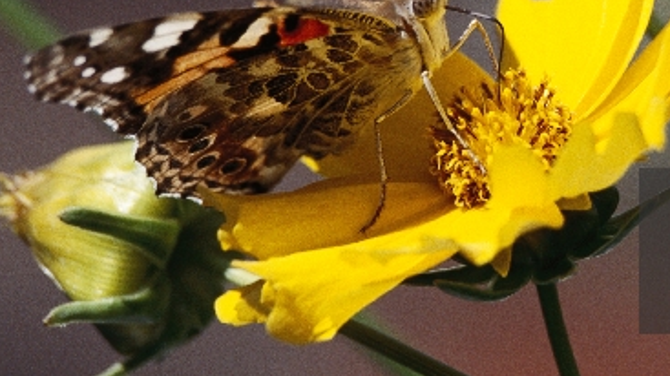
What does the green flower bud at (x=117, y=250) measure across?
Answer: 0.5 inches
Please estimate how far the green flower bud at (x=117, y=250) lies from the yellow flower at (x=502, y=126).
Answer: 1.3 inches
